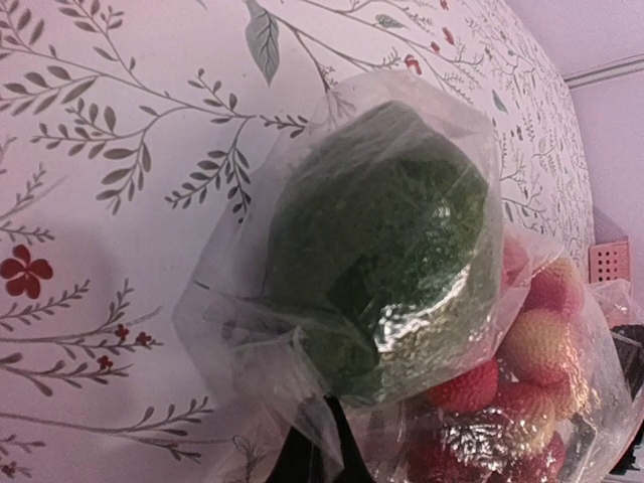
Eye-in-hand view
From the lens, point column 83, row 135 is about 0.078m away.
Point column 153, row 39 appears at a camera distance of 0.091m.
As for point column 399, row 147 and point column 547, row 27, the farther away is point column 547, row 27.
